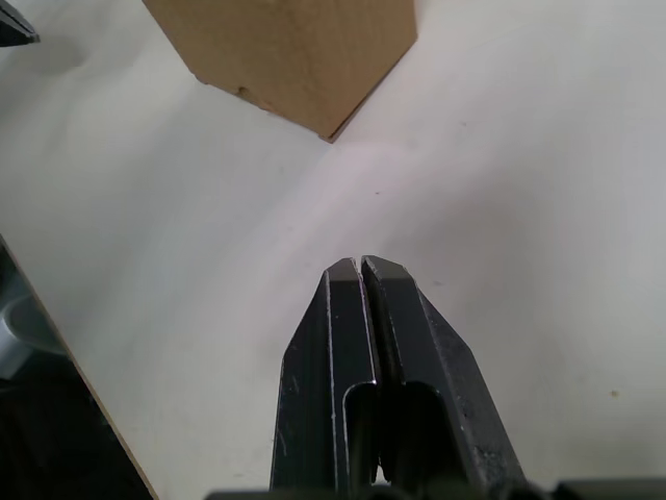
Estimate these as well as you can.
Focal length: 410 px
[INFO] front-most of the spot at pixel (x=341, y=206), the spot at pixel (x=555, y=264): The spot at pixel (x=555, y=264).
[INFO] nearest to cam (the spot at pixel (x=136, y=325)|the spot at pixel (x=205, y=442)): The spot at pixel (x=205, y=442).
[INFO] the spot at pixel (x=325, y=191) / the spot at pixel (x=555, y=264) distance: 3 inches.
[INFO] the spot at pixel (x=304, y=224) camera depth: 6 inches.
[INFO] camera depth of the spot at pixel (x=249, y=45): 6 inches.
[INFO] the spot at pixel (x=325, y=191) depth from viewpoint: 6 inches.
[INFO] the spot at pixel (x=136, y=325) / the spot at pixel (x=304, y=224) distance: 3 inches.
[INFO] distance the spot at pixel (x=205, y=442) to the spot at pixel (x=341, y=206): 4 inches.
